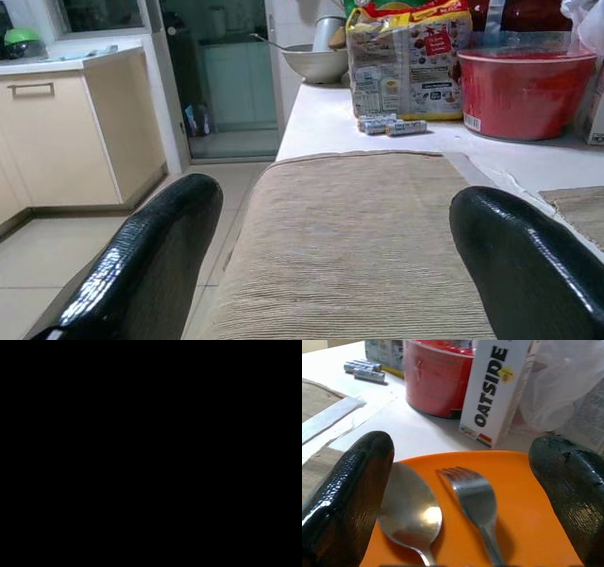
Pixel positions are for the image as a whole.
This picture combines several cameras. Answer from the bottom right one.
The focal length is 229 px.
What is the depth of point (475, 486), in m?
0.152
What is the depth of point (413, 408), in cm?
28.6
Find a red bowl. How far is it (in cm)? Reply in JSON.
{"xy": [433, 372], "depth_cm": 24.4}
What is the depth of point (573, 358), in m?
0.199
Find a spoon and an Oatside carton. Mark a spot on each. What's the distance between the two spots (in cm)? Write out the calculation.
Spoon: at (409, 509), depth ≈ 14.0 cm
Oatside carton: at (499, 382), depth ≈ 19.8 cm
Offset across the image ≈ 11.3 cm
Depth offset = 19.8 − 14.0 = 5.8 cm
Distance = √(offset across the image² + depth offset²) = √(11.3² + 5.8²) = 12.7 cm
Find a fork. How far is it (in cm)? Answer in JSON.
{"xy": [476, 504], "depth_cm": 14.3}
